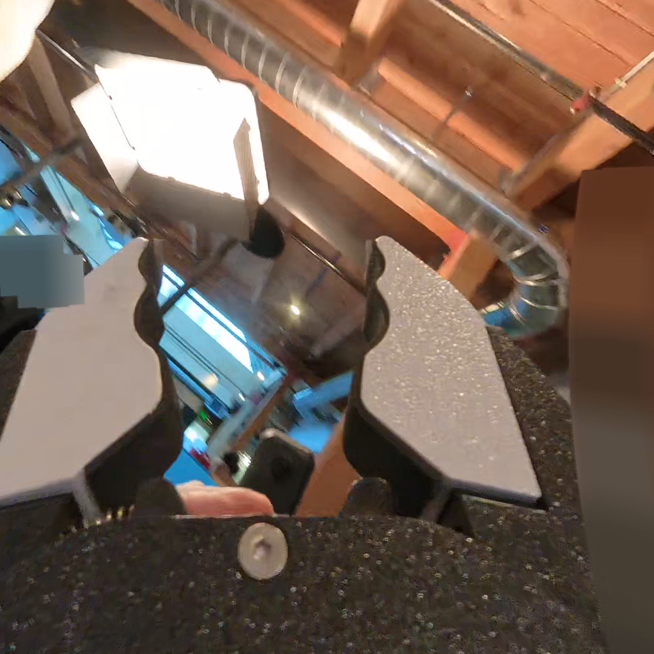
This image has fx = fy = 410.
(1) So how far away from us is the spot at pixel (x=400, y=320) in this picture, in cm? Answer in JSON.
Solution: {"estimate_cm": 9.5}
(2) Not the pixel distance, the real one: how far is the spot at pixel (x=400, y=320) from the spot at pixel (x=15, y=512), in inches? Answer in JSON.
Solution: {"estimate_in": 3.0}
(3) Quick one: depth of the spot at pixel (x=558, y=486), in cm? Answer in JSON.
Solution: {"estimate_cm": 7.0}
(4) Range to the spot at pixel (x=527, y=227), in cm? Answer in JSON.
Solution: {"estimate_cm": 203.0}
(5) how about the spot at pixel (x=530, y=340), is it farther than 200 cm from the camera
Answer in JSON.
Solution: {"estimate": true}
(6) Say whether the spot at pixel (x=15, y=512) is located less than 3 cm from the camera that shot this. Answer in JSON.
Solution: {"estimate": false}
